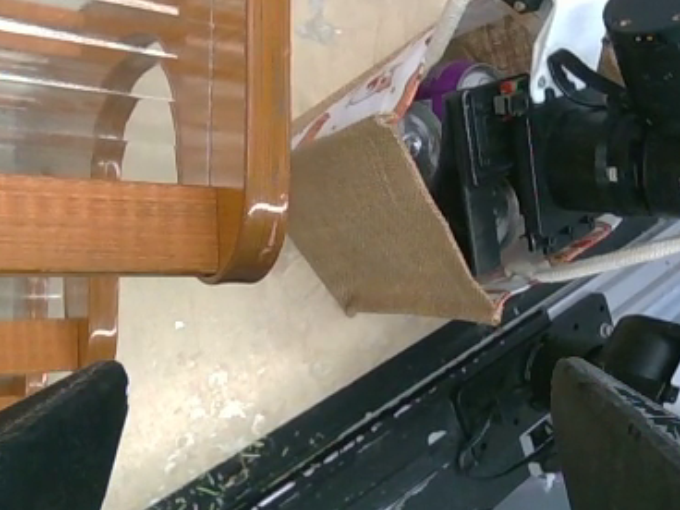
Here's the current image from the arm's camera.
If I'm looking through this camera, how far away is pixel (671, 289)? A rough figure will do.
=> about 74 centimeters
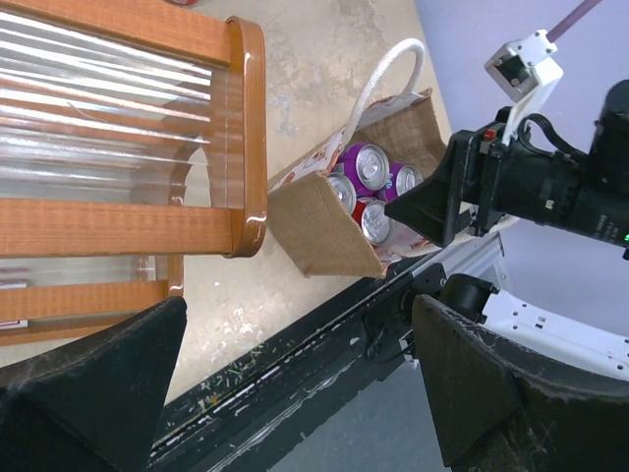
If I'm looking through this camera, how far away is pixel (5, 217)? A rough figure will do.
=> about 12 centimeters
